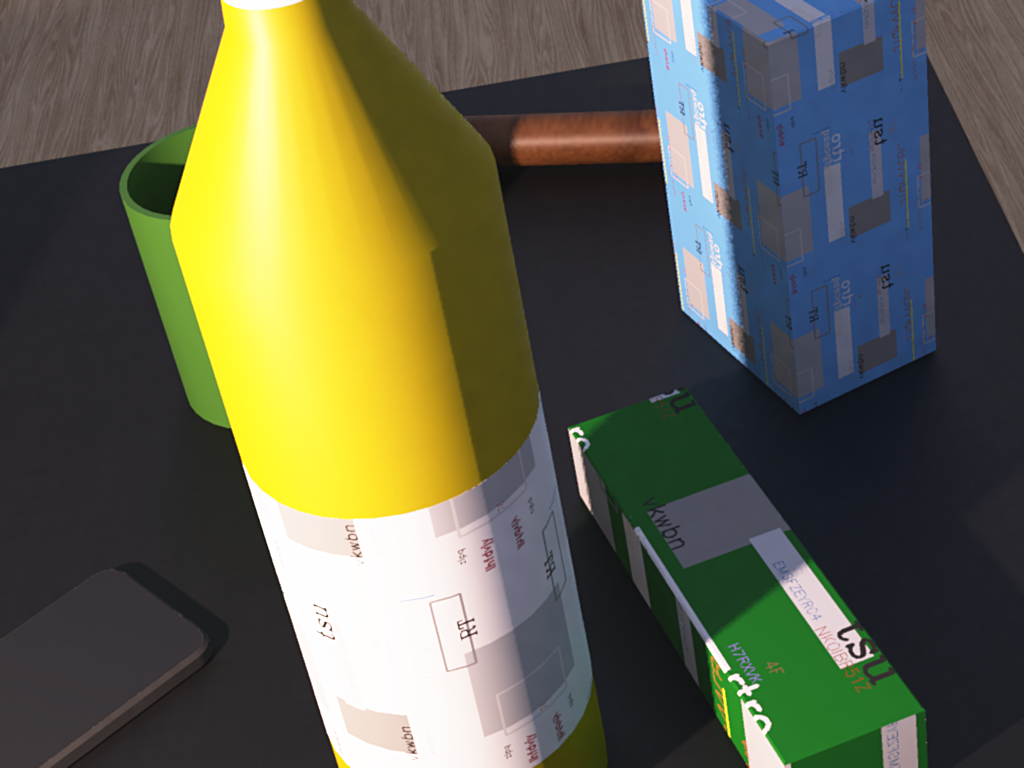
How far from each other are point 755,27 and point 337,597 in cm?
26.4

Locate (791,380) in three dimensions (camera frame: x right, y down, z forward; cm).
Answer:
(11.0, -0.1, 78.0)

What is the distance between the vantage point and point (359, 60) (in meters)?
0.49

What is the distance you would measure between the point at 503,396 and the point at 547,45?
1.82 metres

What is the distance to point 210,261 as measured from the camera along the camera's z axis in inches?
19.82

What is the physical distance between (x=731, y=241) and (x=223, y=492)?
8.98 inches

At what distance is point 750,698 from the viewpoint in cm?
62.7

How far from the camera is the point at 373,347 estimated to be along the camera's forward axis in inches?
19.89

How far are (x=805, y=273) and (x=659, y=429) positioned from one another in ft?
0.27

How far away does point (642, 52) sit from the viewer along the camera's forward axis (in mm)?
2265

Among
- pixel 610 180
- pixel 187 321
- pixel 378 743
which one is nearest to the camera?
pixel 378 743

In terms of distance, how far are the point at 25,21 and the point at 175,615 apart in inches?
78.46

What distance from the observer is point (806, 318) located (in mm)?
761

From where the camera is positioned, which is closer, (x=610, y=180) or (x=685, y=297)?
(x=685, y=297)

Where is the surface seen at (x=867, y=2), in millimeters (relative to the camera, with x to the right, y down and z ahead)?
(125, -134, 697)

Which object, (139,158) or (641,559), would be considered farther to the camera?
(139,158)

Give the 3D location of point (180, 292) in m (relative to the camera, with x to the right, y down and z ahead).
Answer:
(-0.133, -0.037, 0.797)

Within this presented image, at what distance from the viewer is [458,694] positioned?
0.58 meters

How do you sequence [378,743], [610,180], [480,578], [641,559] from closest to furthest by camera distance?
[480,578] → [378,743] → [641,559] → [610,180]

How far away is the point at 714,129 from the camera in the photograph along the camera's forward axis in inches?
29.56

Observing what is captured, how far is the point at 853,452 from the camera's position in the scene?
76.5cm

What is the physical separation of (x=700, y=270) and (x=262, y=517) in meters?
0.30

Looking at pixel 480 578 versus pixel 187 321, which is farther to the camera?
pixel 187 321
